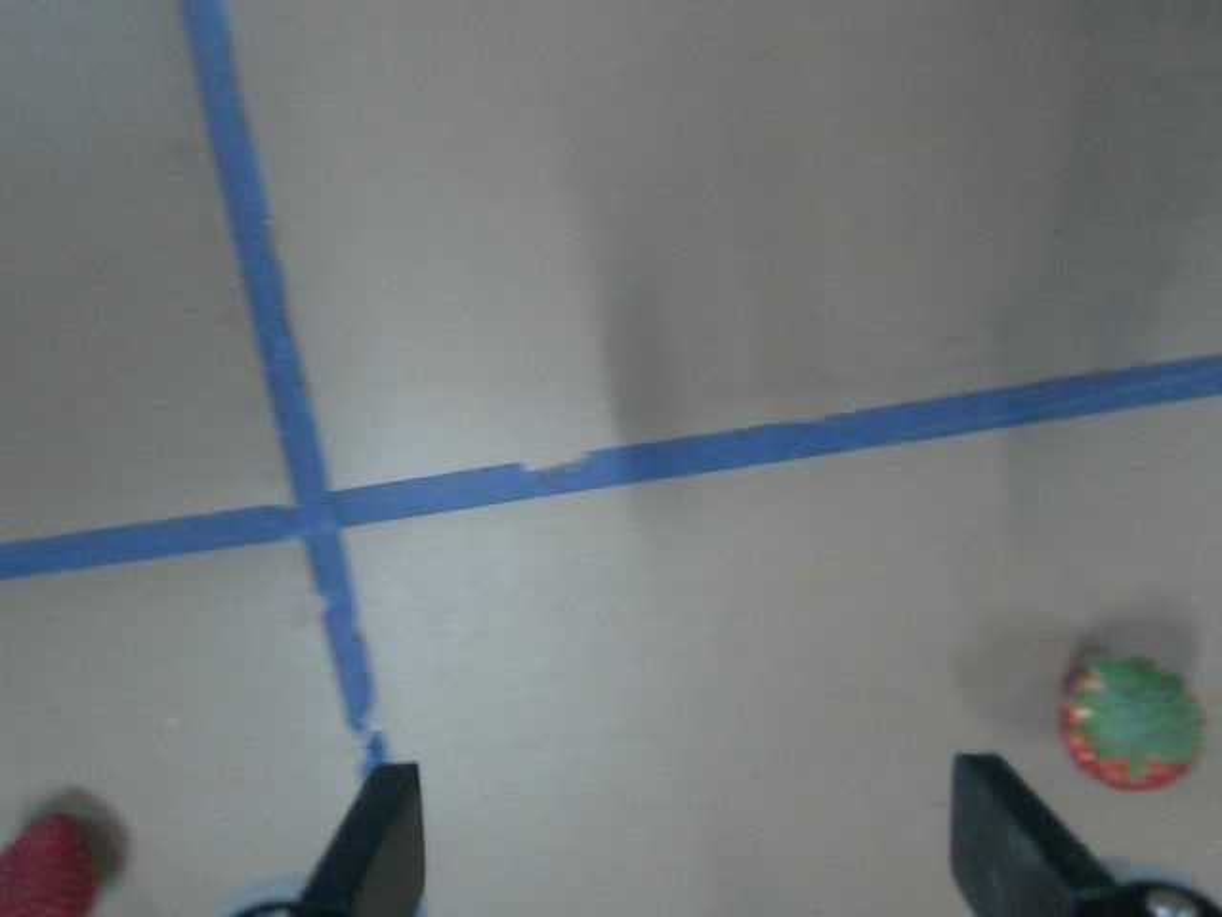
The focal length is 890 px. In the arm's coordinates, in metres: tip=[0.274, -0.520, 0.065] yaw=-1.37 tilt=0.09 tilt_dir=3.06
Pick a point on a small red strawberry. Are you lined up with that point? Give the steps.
Small red strawberry: at (48, 877)
Spot straight below the gripper: (669, 630)
Offset right in the picture: about -0.166 m
Offset up in the picture: about -0.061 m
Picture right, in the arm's axes = (cos(yaw), sin(yaw)) = (cos(-1.37), sin(-1.37)) = (0.199, -0.980)
Picture up, in the arm's axes = (-sin(yaw), cos(yaw)) = (0.980, 0.199)
Move = offset right * picture right + offset up * picture up = -0.166 * (0.199, -0.980) + (-0.061) * (0.980, 0.199) = (-0.093, 0.151) m
Target = tip + move = (0.274, -0.520) + (-0.093, 0.151) = (0.181, -0.369) m
Distance to move = sqrt((-0.093)^2 + 0.151^2) = 0.177 m
Lined up (within 0.02 m)? 0.177 >= 0.02, so no
